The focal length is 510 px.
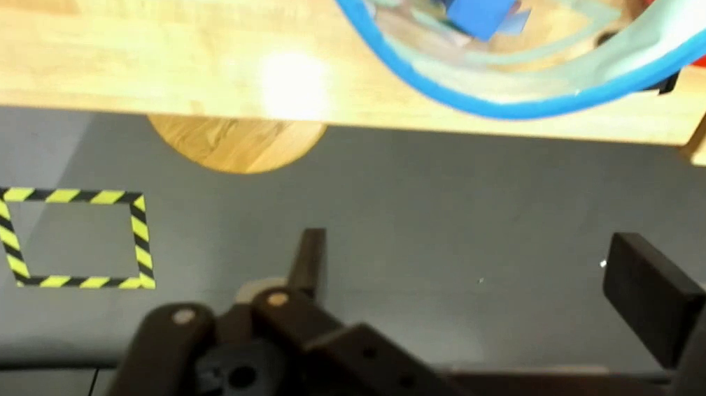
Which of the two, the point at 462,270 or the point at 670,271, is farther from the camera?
the point at 462,270

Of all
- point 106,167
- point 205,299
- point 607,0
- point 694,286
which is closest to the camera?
point 694,286

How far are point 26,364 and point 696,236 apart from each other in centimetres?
279.6

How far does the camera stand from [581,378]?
92mm

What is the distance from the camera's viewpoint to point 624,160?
70.46 inches

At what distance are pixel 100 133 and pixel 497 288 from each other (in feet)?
5.192

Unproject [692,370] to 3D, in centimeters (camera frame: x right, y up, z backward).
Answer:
(5.8, -2.9, -8.5)

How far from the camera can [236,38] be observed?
51.1 cm

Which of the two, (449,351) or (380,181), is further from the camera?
(449,351)

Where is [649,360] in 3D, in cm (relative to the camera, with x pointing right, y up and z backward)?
(154.6, -84.7, -261.9)

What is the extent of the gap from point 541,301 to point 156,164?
1645mm

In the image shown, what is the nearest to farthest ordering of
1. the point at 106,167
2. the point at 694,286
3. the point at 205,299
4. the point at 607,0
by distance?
the point at 694,286 < the point at 607,0 < the point at 106,167 < the point at 205,299

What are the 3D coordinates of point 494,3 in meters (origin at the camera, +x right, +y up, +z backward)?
(0.100, 0.138, -0.357)

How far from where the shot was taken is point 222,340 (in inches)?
4.31

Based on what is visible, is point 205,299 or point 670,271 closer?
point 670,271

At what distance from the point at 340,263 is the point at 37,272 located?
107.7cm

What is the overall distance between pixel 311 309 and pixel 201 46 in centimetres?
46.0

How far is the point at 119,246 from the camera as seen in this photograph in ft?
6.054

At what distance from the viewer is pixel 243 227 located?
183.5 centimetres

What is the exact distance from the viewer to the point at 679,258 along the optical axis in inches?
84.15

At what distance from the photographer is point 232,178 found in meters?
1.711

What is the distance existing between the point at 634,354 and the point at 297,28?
2.707 metres

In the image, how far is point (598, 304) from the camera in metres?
2.271
